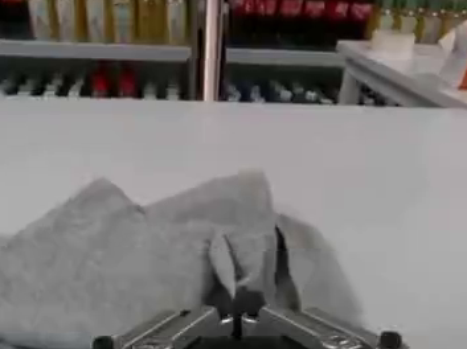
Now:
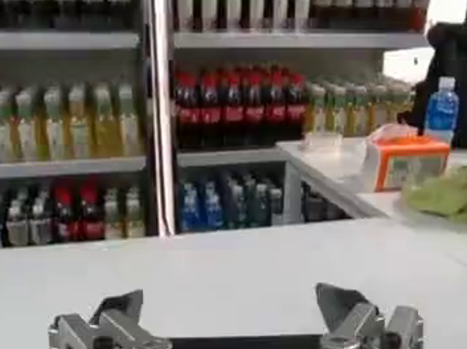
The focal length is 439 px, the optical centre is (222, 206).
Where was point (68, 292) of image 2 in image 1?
[120, 138]
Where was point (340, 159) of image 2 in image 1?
[412, 61]
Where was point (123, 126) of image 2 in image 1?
[169, 10]
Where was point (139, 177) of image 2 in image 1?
[181, 72]
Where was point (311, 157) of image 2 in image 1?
[378, 57]
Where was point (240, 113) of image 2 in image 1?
[298, 6]
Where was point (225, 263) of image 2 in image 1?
[298, 131]
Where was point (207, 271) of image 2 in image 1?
[278, 135]
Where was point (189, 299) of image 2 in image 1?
[261, 157]
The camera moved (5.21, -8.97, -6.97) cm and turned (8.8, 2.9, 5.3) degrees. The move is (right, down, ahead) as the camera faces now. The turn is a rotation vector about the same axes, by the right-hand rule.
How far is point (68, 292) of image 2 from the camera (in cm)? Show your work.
Match in image 1: (120, 138)
Lens distortion: small
With the camera's turn undone = (120, 138) rotated by (-8.8, -2.9, -5.3) degrees = (95, 216)
Shift in y = 216 - 292 = -76 px
Pixels from centre = 216 - 206 = 10 px
Depth = (focal length * move down - pixels from centre * move ahead) / shift = (439 * (-8.97) - 10 * (-6.97)) / (-76) = (-3937.83 - (-69.7)) / (-76) = -3868.13 / (-76) = 50.9 cm
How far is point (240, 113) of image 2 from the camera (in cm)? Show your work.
Match in image 1: (298, 6)
Lens distortion: small
With the camera's turn undone = (298, 6) rotated by (-8.8, -2.9, -5.3) degrees = (257, 79)
Shift in y = 79 - 113 = -34 px
Pixels from centre = 79 - 206 = -127 px
Depth = (focal length * move down - pixels from centre * move ahead) / shift = (439 * (-8.97) - (-127) * (-6.97)) / (-34) = (-3937.83 - 885.19) / (-34) = -4823.02 / (-34) = 141.9 cm
